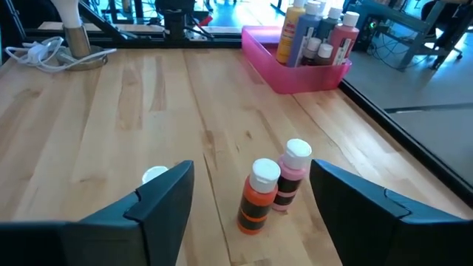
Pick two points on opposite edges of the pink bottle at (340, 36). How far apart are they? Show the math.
Real span ≈ 4.7 cm
Edges: (332, 33), (353, 42)
Apparent span = √((353 - 332)² + (42 - 33)²) = 23 px
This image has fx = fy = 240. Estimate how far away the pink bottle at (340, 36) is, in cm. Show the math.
Distance = focal length · real span / apparent span = 240 · 4.7 / 23 = 49.0 cm
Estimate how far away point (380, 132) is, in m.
0.462
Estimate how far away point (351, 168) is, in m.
0.379
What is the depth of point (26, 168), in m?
0.310
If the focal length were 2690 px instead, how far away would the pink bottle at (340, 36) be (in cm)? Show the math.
Distance = focal length · real span / apparent span = 2690 · 4.7 / 23 = 549.7 cm
